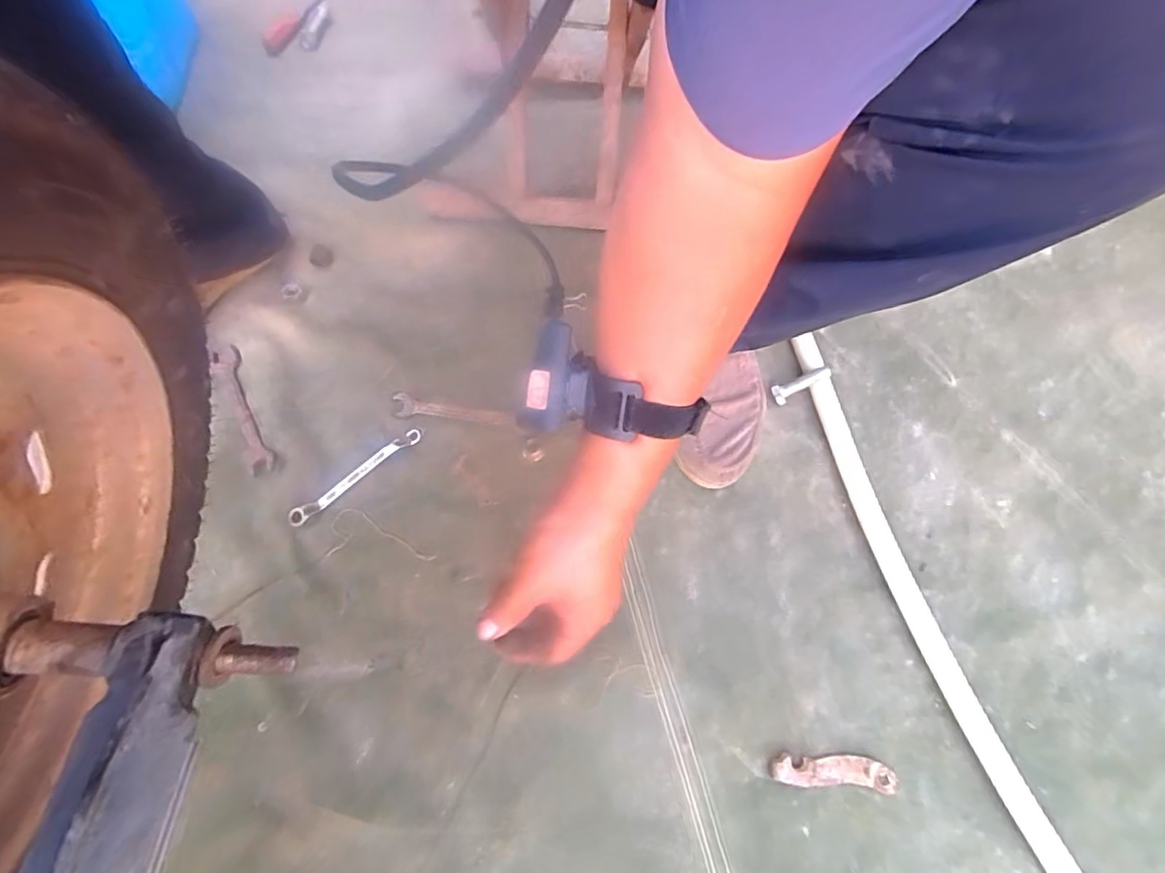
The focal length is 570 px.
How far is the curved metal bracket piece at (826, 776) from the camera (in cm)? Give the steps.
Opposite edges: (769, 766), (896, 776)
Physical size across the view ≈ 10.3 cm
Size in pixels = √((896 - 769)² + (776 - 766)²) = 127 px
Depth = focal length × physical size / size in pixels = 570 × 10.3 / 127 = 46.2 cm
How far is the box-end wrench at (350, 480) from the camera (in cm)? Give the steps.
Opposite edges: (288, 523), (422, 432)
Physical size across the view ≈ 15.4 cm
Size in pixels = √((422 - 288)² + (523 - 432)²) = 162 px
Depth = focal length × physical size / size in pixels = 570 × 15.4 / 162 = 54.2 cm
